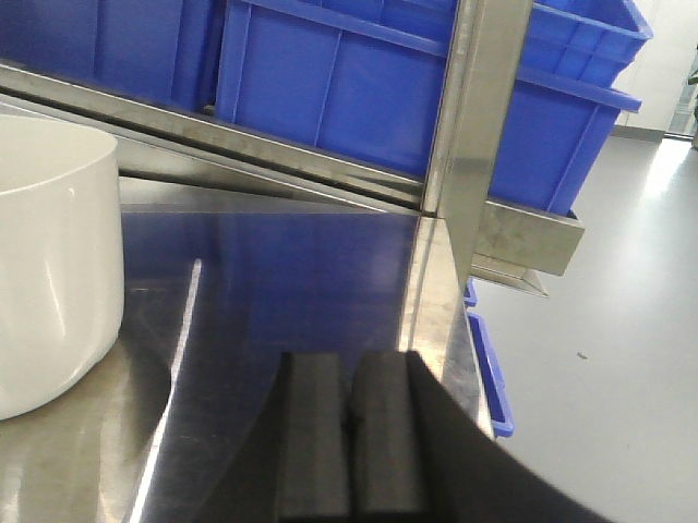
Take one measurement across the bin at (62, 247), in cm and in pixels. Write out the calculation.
Physical size ≈ 14.3 cm
Opposite edges: (62, 122), (62, 393)
Apparent size = 393 - 122 = 271 px
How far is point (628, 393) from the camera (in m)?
1.734
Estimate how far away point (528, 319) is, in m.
2.121
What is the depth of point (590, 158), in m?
0.600
